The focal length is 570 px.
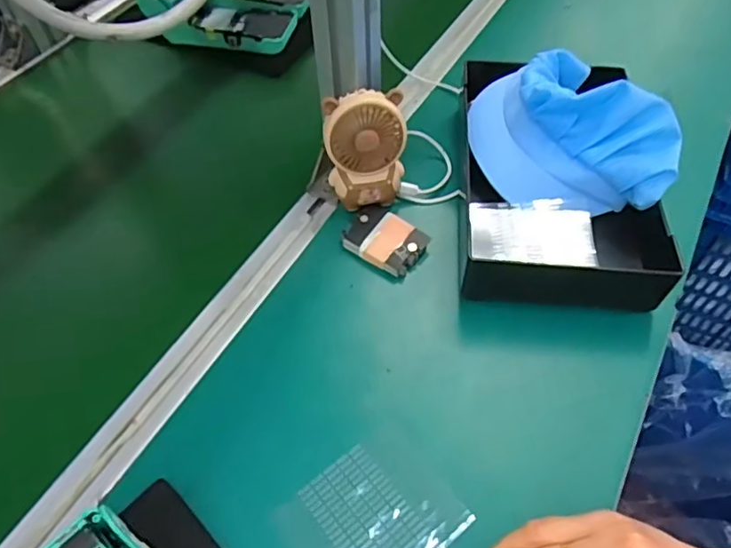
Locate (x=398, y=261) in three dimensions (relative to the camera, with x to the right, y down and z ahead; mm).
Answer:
(29, -11, 502)

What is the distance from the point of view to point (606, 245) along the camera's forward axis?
0.521 m

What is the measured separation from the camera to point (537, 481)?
415 millimetres

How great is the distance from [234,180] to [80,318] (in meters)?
0.255

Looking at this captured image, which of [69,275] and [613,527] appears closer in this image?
[613,527]

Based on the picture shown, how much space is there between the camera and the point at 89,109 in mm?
835

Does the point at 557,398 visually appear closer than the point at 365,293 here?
Yes

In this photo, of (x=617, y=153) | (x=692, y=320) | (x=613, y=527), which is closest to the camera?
(x=613, y=527)

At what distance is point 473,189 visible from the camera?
54.9cm

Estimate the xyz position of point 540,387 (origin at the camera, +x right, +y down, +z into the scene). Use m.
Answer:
(0.140, 0.091, 0.456)

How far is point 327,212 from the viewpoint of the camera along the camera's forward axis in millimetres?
551

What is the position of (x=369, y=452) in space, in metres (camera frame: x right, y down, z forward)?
(0.003, 0.131, 0.418)

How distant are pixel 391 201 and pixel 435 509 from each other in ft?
0.908

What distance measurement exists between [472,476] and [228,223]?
49.9 centimetres

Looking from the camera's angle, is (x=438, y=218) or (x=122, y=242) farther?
(x=122, y=242)

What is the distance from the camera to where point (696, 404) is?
2.062 feet

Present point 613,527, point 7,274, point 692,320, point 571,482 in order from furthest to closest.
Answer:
point 692,320 → point 7,274 → point 571,482 → point 613,527

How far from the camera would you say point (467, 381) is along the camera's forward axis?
1.509ft

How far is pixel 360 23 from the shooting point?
451mm

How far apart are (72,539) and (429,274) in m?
0.328

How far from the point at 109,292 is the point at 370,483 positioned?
457 mm

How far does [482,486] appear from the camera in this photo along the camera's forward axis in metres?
0.409

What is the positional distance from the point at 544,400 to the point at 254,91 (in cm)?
51.1
